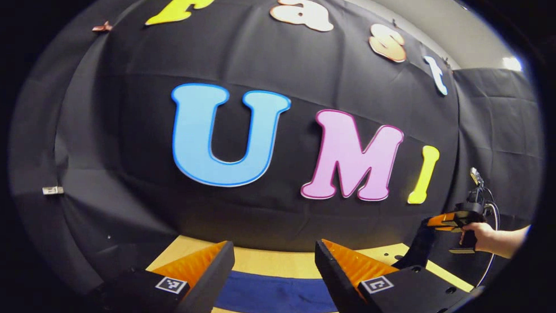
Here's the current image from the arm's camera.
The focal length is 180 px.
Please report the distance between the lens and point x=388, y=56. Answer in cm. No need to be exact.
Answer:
50 centimetres.
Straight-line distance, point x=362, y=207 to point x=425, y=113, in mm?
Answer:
517 millimetres.
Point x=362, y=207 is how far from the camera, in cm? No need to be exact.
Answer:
57 centimetres.
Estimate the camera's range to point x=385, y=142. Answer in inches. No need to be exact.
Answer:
21 inches.
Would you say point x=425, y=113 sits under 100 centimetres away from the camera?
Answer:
Yes.
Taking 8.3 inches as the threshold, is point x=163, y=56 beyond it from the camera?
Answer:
Yes.
